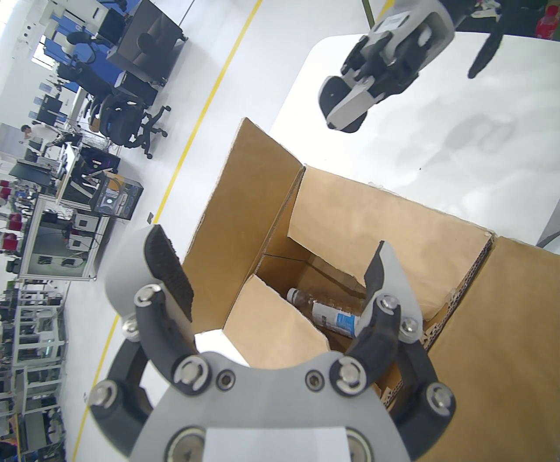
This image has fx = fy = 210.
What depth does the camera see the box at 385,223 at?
Somewhere near 249 millimetres.
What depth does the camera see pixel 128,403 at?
Somewhere near 65 millimetres.
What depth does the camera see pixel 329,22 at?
Somewhere near 1359 millimetres.
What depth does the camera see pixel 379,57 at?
Somewhere near 169 millimetres.
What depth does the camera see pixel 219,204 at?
Somewhere near 259 millimetres.
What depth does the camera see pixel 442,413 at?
Somewhere near 62 millimetres.
